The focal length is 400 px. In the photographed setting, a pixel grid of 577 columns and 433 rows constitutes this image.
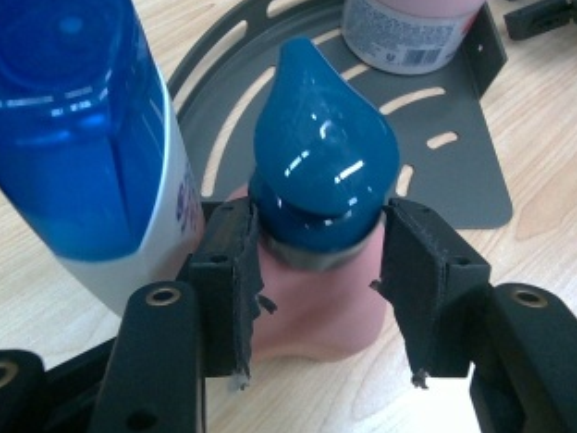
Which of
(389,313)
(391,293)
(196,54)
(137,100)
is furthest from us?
(196,54)

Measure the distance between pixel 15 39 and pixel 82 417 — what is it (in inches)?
2.67

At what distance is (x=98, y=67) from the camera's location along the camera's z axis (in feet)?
0.236

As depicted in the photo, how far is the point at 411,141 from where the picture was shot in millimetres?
273

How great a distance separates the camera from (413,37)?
0.265m

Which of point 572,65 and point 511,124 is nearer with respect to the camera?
point 511,124

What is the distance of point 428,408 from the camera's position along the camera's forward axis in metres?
0.202

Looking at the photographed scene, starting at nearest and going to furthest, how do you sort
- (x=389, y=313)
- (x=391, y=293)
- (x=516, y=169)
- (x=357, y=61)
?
(x=391, y=293) < (x=389, y=313) < (x=516, y=169) < (x=357, y=61)

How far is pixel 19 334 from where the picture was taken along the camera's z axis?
204mm

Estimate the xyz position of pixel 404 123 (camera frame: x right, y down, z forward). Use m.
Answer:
(0.080, -0.065, 0.280)

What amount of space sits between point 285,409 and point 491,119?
9.39 inches

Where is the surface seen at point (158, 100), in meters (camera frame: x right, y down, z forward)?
(-0.029, -0.026, 0.090)

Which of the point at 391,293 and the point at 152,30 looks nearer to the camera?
the point at 391,293

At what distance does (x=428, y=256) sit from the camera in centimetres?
8.2

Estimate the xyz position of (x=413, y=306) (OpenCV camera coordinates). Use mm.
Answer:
(28, 20, 89)

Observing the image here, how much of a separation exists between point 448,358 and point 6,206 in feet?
0.829

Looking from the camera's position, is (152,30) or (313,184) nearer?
(313,184)

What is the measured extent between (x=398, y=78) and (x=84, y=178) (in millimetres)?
270

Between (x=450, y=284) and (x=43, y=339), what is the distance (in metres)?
0.208

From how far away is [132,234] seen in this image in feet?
0.298

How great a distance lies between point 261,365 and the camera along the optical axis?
0.205 metres

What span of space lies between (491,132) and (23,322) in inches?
12.30

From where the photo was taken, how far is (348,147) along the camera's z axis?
0.086 metres
